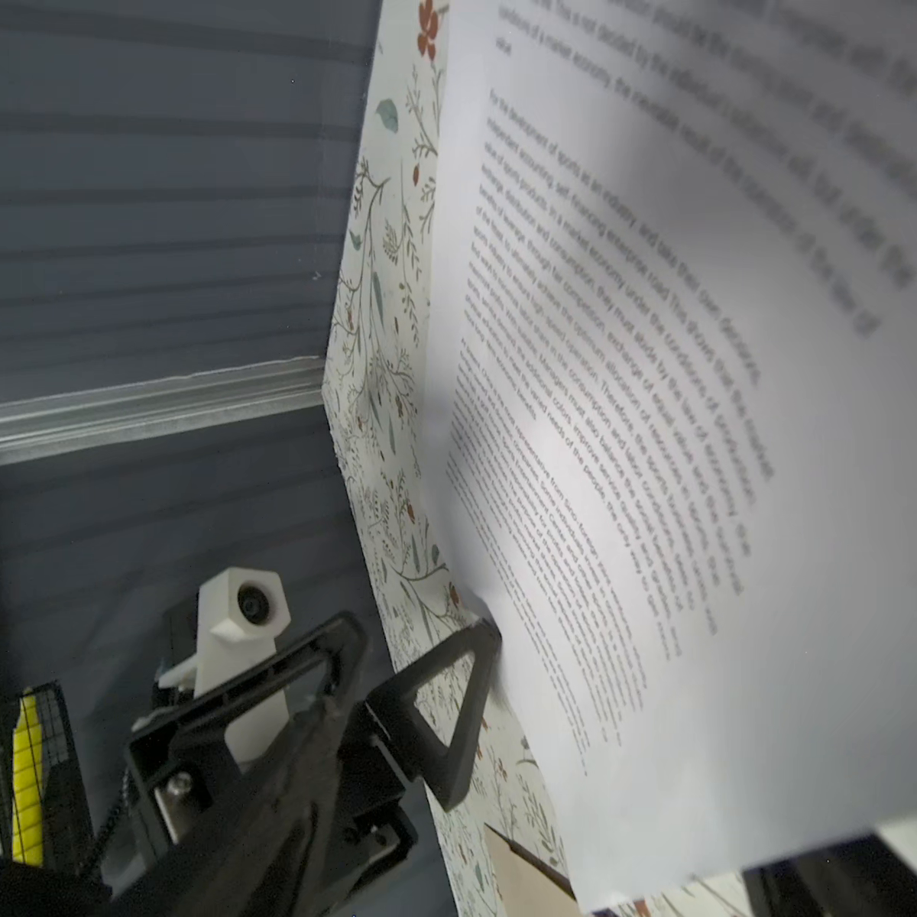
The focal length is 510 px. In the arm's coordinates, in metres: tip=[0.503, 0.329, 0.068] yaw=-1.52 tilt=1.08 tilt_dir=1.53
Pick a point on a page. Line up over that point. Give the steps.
Page: pixel (857, 476)
Going straight down, the gripper lands at: (725, 639)
Gap right in the picture ≈ 0.019 m
Gap up in the picture ≈ 0.047 m
Picture right, in the arm's axes = (cos(yaw), sin(yaw)) = (cos(-1.52), sin(-1.52)) = (0.051, -0.999)
Picture up, in the arm's axes = (-sin(yaw), cos(yaw)) = (0.999, 0.051)
Move = gap right · picture right + gap up · picture up = 0.019 · (0.051, -0.999) + 0.047 · (0.999, 0.051) = (0.048, -0.017) m
Goal = tip + move = (0.503, 0.329) + (0.048, -0.017) = (0.551, 0.312) m
Length of the move = √(0.048² + (-0.017)²) = 0.051 m
Lined up to begin with (within 0.02 m)? 0.051 ≥ 0.02, so no
